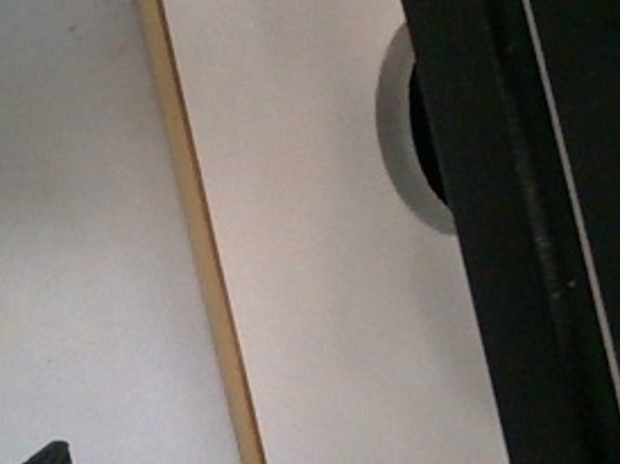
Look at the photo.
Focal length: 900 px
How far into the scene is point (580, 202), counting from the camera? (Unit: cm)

~9.4 cm.

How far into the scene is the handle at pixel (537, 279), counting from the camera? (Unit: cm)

~9.2 cm.

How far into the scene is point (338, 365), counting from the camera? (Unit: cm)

~19.3 cm.

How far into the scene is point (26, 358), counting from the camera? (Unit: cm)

~22.3 cm.

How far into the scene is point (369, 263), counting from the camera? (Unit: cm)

~17.6 cm.

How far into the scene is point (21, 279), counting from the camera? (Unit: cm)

~22.6 cm.

